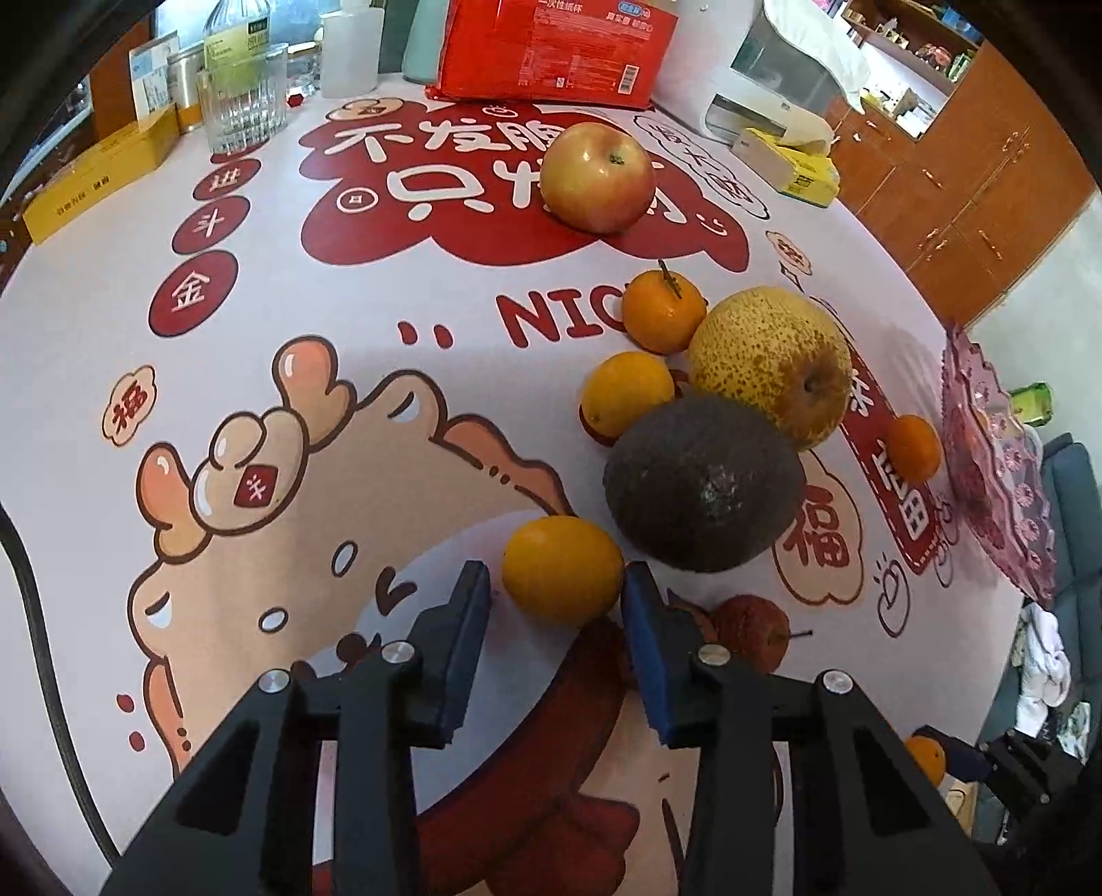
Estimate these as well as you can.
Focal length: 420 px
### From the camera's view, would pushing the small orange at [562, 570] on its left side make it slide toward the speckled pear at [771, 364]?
yes

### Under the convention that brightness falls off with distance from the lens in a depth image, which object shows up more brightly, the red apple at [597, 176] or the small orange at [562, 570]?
the small orange

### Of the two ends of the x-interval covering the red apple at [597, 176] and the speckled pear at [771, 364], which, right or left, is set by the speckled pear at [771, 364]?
right

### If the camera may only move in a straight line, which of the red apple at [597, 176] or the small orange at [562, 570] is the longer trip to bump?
the red apple

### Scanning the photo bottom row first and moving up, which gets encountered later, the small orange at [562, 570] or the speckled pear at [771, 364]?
the speckled pear

